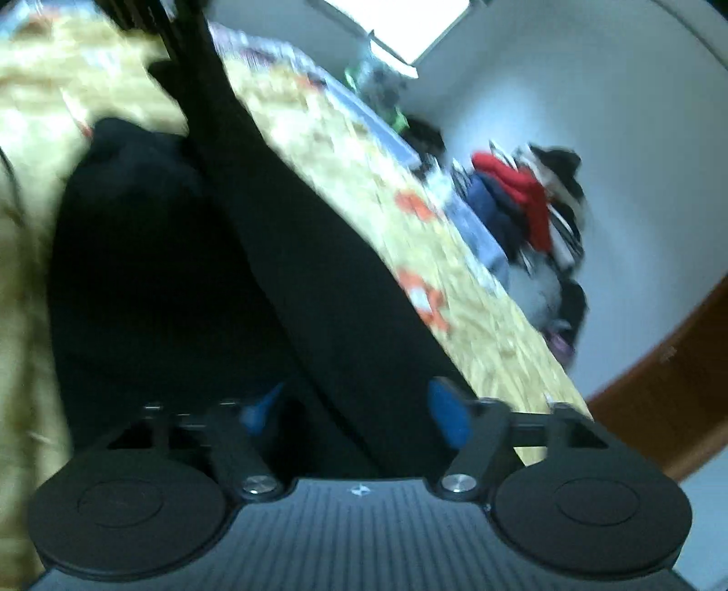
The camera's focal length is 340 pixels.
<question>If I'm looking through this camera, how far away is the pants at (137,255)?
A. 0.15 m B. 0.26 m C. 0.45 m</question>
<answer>A.</answer>
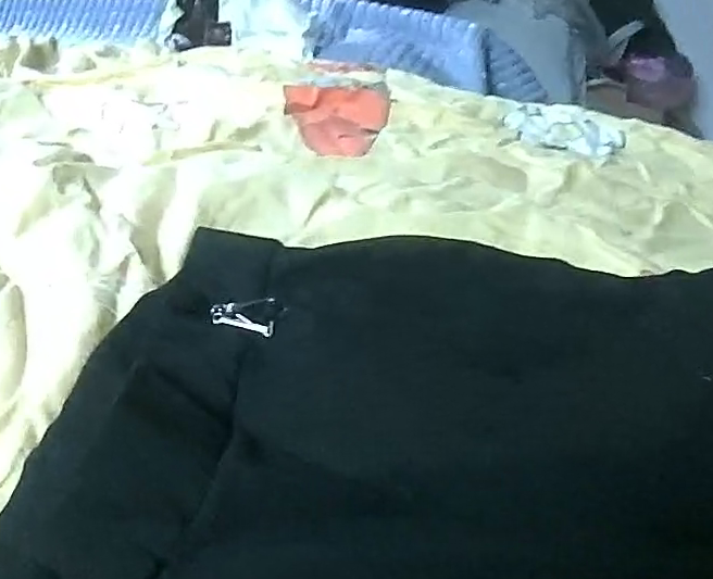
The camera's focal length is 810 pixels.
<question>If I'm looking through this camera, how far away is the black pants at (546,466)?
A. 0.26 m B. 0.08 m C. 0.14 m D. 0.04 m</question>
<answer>A.</answer>
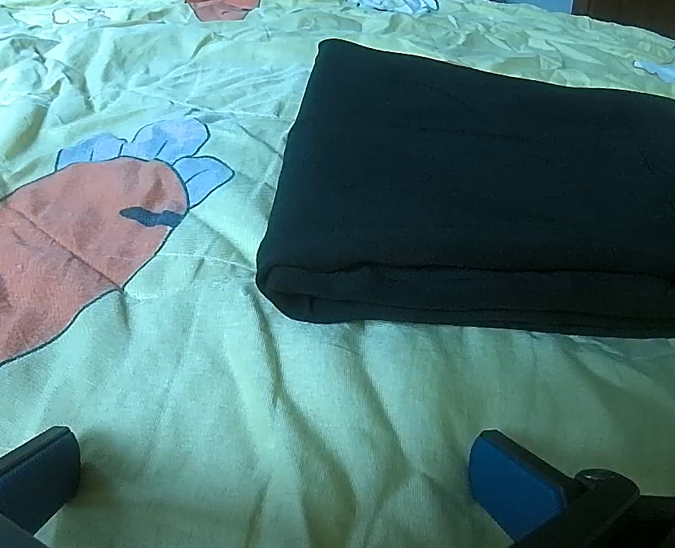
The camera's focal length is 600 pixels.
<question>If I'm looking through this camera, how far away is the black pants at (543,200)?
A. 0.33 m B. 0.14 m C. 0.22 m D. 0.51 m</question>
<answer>C.</answer>
